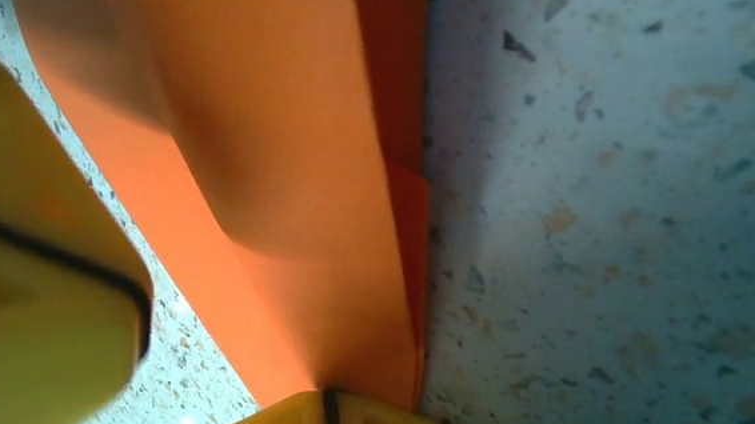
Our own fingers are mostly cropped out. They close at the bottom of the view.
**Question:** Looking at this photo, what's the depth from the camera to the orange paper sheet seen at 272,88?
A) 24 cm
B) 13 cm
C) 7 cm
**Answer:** C) 7 cm

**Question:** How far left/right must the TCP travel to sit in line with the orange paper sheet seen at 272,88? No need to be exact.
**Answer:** 1 cm left

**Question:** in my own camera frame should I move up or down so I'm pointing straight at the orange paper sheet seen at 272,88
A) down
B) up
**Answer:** B) up

